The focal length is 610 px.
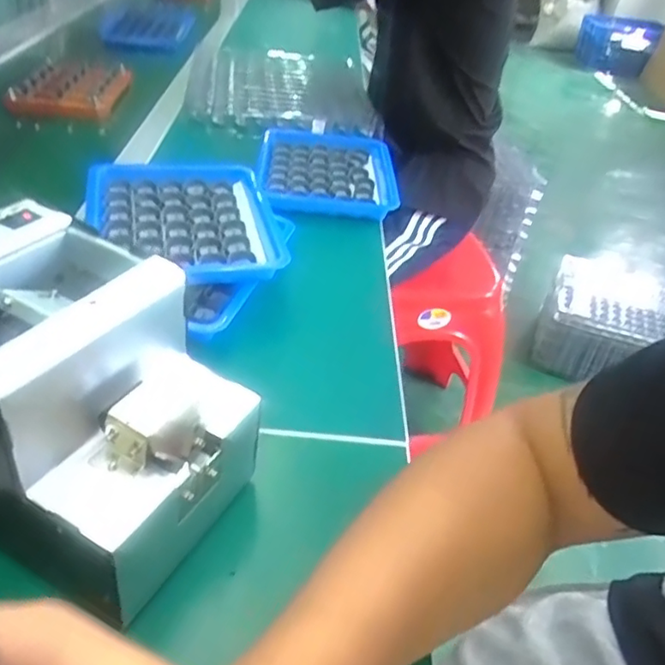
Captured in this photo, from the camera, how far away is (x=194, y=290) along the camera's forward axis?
54.7cm

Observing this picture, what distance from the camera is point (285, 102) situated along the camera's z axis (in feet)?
3.349

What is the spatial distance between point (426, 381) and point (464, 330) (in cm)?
52.3

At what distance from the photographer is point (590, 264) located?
74.09 inches

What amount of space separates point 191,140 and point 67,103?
0.682ft

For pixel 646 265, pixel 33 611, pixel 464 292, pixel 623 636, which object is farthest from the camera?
pixel 646 265

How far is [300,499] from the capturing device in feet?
1.352

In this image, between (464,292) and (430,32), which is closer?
(430,32)

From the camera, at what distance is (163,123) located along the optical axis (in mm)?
903

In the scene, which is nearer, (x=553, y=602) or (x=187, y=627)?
(x=187, y=627)

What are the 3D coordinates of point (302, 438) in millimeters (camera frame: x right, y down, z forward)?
(-21, 77, 441)

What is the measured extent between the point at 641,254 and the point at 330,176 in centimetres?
193.9

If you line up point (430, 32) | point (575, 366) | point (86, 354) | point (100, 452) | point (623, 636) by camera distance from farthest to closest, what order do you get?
1. point (575, 366)
2. point (430, 32)
3. point (623, 636)
4. point (86, 354)
5. point (100, 452)

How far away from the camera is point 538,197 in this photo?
5.627 feet

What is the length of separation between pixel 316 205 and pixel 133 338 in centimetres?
40.0

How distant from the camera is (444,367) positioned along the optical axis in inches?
60.22

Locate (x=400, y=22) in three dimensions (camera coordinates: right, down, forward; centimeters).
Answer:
(10.7, -48.5, 95.1)

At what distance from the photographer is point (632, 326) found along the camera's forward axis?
1653 mm

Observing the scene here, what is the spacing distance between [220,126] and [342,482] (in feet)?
2.256

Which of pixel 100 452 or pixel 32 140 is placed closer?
pixel 100 452

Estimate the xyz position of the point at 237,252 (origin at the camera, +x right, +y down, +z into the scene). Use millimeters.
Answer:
(-88, -75, 568)

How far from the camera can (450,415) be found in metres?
1.607

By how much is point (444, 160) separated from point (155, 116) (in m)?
0.486
